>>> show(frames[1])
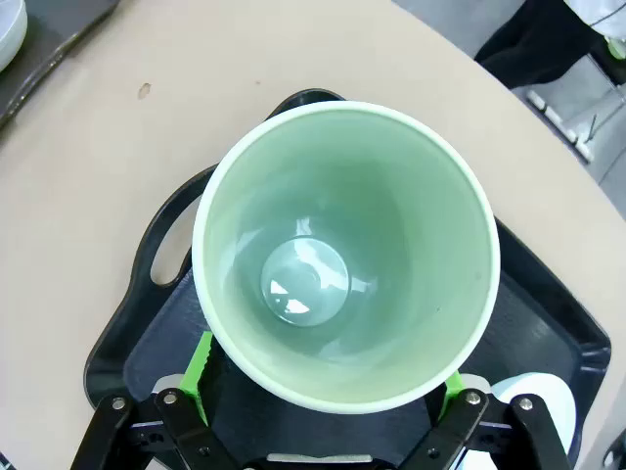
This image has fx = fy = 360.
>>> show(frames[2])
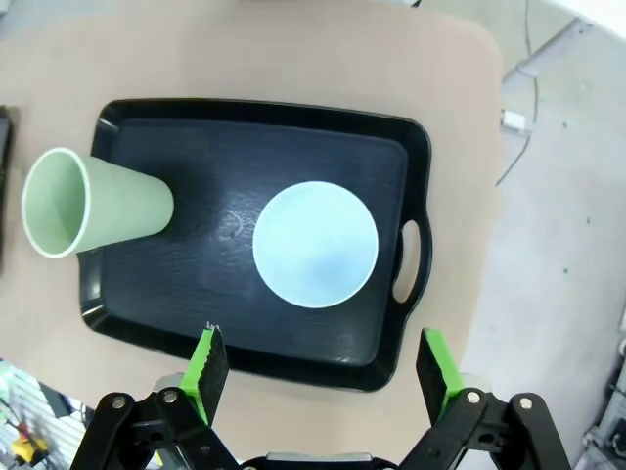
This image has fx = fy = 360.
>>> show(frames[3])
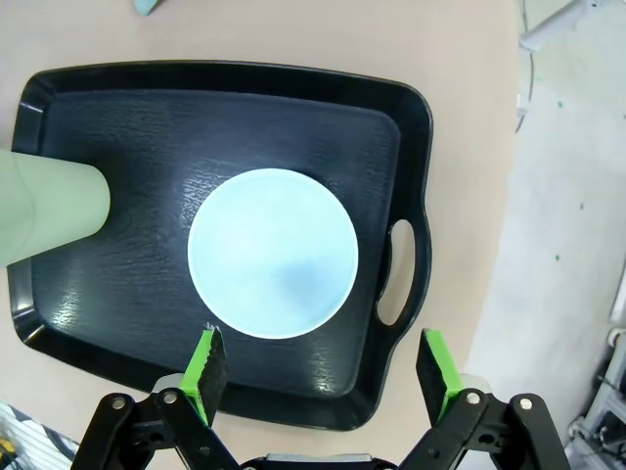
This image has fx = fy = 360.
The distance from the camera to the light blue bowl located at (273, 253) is 0.234m.
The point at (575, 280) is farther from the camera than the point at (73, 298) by 0.917m.
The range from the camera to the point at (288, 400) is 0.296m.
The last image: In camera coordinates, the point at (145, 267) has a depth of 0.287m.
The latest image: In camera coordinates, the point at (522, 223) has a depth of 1.183m.
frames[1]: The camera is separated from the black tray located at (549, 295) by 0.268m.
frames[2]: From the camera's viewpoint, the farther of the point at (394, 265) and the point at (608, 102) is the point at (608, 102).
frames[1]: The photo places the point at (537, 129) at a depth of 0.310m.
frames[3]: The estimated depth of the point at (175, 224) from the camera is 0.282m.
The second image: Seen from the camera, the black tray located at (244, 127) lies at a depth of 0.374m.
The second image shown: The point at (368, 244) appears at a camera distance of 0.319m.
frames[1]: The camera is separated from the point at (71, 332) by 0.222m.
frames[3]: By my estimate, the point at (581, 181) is 1.150m from the camera.
